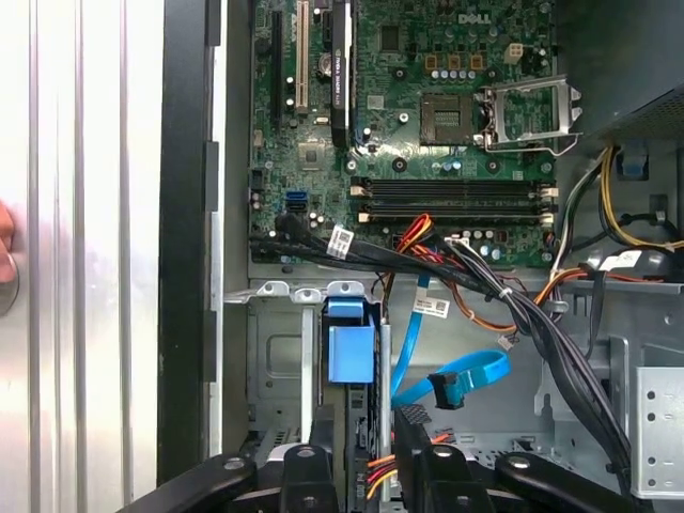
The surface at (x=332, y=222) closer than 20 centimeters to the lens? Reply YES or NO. NO.
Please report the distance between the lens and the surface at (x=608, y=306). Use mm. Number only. 269
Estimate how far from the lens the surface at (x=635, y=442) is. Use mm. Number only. 197
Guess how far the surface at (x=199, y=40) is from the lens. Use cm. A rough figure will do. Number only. 19
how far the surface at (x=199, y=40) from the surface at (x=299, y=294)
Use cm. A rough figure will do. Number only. 12
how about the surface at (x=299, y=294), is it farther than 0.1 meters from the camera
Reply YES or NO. YES.
